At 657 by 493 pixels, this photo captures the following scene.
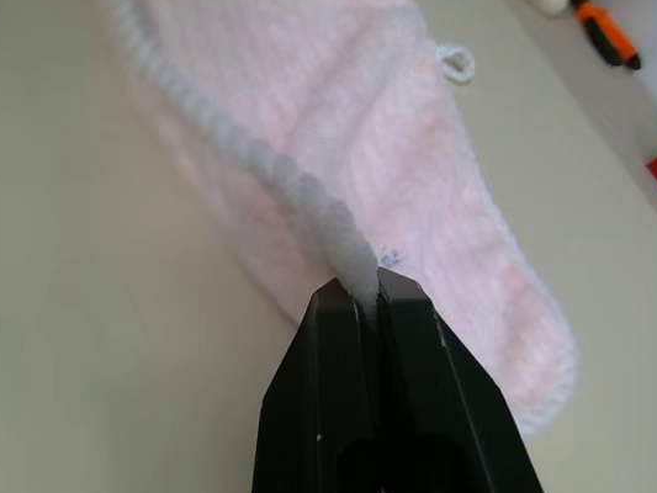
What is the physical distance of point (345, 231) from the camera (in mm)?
87

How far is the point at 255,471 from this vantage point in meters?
0.057

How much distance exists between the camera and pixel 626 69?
22.10 inches

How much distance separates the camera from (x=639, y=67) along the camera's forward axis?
0.554 m

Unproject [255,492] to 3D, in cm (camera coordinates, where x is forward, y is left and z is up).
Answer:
(5.5, 0.8, -2.8)

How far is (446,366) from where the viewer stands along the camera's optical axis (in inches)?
2.55

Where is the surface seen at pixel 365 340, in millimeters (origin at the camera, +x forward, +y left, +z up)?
(73, -6, -14)

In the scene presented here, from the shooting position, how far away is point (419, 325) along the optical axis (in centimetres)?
7.0

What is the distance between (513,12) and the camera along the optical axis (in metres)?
0.469

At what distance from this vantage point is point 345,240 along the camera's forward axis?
85 mm

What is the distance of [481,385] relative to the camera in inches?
2.55

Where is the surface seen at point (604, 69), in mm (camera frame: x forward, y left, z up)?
(523, -289, 185)
